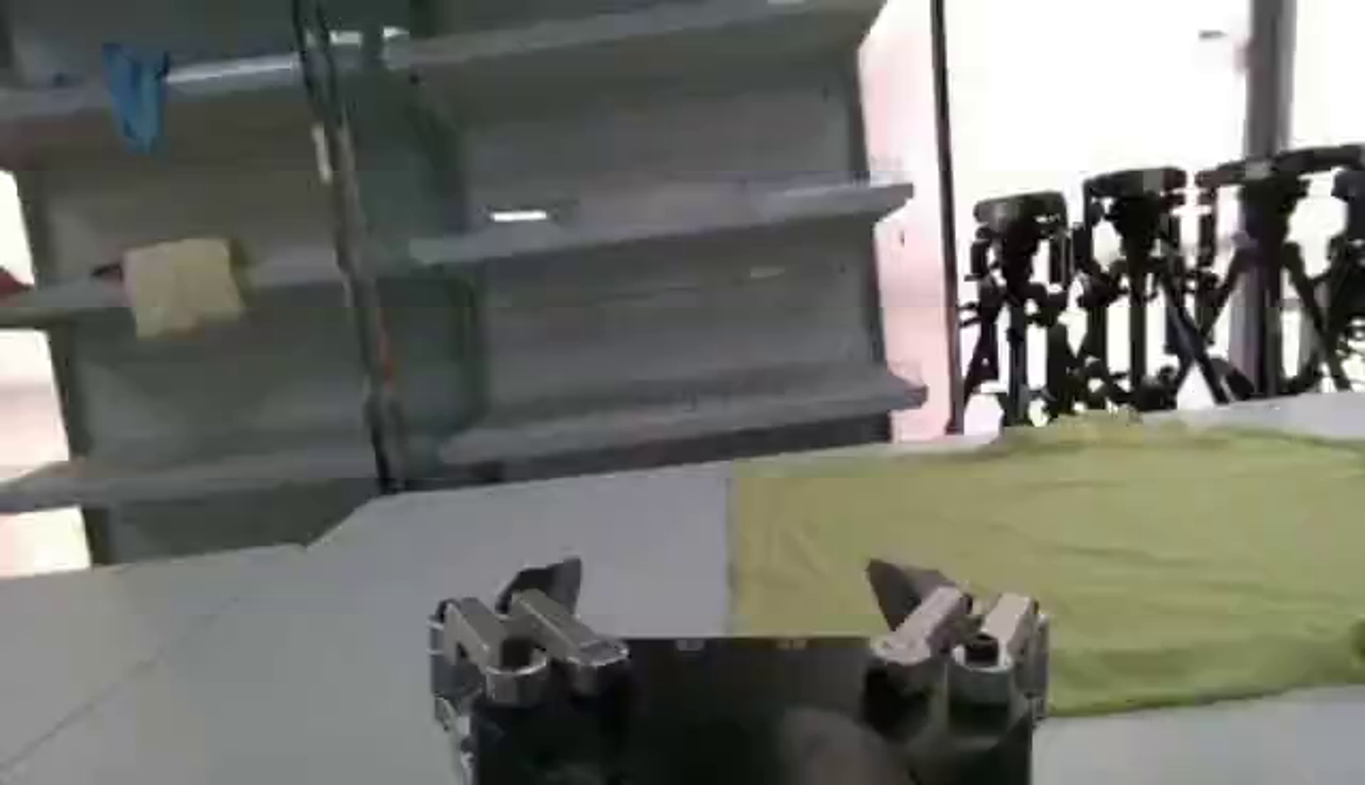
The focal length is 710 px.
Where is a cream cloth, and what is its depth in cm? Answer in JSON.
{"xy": [180, 284], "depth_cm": 123.2}
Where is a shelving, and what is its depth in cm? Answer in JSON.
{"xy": [643, 235], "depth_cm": 121.4}
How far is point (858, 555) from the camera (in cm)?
50.0
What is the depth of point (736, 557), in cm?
52.1
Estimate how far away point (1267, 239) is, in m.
1.412
